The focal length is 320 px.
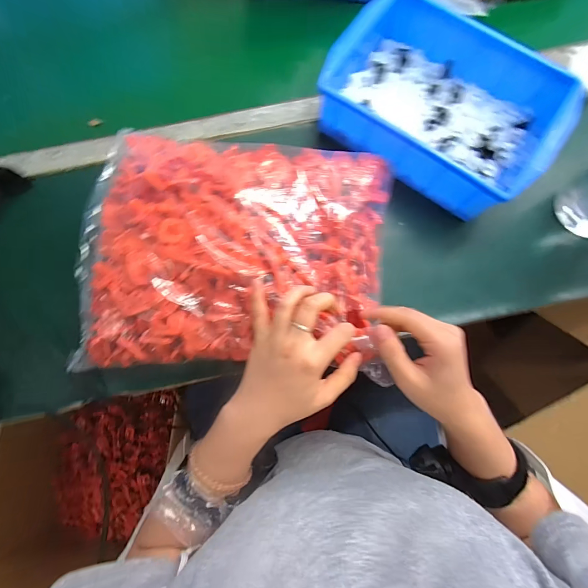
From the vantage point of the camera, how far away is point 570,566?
22.9 cm

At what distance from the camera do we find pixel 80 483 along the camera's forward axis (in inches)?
36.24

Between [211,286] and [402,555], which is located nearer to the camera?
[402,555]

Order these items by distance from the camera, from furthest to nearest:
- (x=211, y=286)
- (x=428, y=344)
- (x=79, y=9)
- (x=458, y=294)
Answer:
(x=79, y=9) → (x=458, y=294) → (x=211, y=286) → (x=428, y=344)

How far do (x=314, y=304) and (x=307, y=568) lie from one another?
18.7 centimetres

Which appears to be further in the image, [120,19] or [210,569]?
[120,19]

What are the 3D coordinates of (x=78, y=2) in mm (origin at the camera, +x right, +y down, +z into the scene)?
(-488, -660, 692)

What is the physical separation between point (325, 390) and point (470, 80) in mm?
439

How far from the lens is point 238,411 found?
0.959ft

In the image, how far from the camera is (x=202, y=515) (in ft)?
0.957

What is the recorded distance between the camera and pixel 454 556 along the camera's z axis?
21.8 cm

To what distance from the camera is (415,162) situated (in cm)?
36.9

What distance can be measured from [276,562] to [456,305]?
330 millimetres

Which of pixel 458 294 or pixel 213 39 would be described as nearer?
pixel 458 294

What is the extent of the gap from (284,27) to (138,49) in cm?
43.6

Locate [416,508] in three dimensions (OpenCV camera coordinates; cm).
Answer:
(9.3, 16.3, 25.0)

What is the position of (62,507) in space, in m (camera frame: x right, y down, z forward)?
(-0.690, 0.633, 0.923)

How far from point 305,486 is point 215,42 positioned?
0.788 meters

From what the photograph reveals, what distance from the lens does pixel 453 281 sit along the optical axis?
41.7 cm

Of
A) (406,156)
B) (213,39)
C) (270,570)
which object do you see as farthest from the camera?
(213,39)

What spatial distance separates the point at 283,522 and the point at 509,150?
47.0cm

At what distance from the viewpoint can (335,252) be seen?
1.064 ft

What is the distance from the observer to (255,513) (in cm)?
25.7
